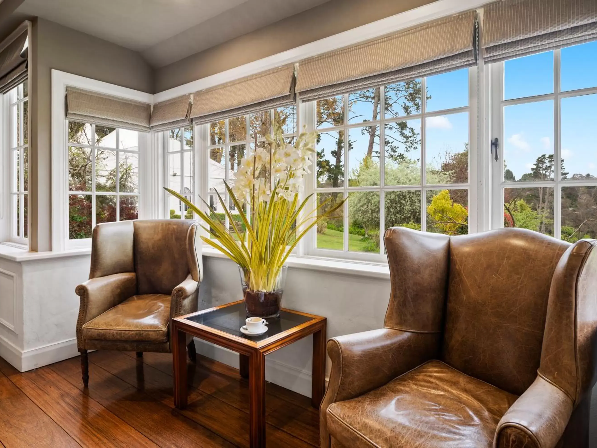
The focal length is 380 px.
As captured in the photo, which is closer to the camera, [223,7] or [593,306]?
[593,306]

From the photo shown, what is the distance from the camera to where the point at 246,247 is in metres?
2.23

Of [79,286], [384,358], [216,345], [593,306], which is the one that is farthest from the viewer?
[216,345]

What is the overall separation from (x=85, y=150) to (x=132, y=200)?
558 mm

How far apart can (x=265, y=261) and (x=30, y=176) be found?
6.38ft

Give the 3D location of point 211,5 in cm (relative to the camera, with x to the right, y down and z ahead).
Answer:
(-59, -146, 253)

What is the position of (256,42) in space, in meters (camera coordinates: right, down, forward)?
(-0.29, -1.25, 2.61)

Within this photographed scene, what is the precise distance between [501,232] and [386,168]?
0.78 m

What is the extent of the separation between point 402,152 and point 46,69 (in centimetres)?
256

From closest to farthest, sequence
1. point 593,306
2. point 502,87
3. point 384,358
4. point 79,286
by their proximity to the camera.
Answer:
point 593,306 → point 384,358 → point 502,87 → point 79,286

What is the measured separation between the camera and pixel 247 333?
1789 millimetres

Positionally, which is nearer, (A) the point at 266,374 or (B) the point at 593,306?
(B) the point at 593,306

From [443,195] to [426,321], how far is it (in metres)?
0.74

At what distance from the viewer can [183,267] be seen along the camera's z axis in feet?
8.70

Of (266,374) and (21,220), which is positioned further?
(21,220)

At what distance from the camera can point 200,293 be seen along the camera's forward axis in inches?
112

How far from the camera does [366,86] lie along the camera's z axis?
6.82 ft

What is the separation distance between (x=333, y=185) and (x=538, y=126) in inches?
43.1

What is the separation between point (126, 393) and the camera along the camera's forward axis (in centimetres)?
221

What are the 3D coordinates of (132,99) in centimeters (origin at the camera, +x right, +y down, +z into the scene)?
(-144, -108, 325)

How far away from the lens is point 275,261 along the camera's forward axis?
206 centimetres

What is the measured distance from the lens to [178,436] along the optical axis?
5.93 ft

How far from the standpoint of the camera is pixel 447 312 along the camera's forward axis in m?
1.63
